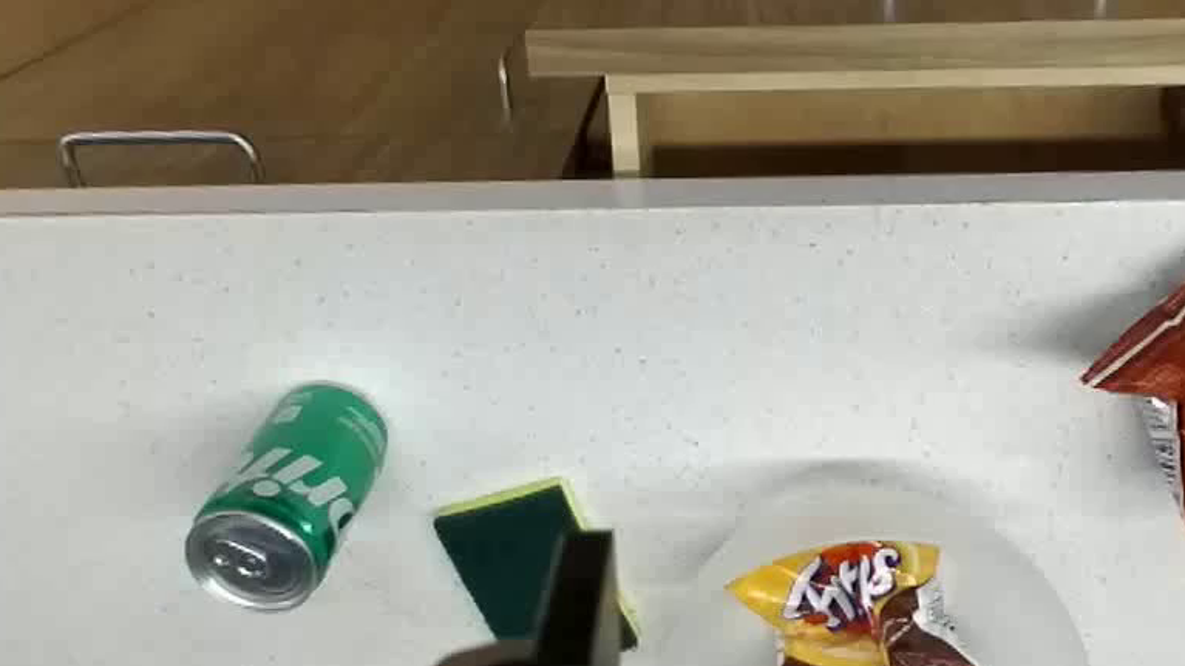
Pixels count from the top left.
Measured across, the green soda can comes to 5 cm.
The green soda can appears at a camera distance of 45 cm.
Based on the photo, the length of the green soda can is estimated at 11 cm.
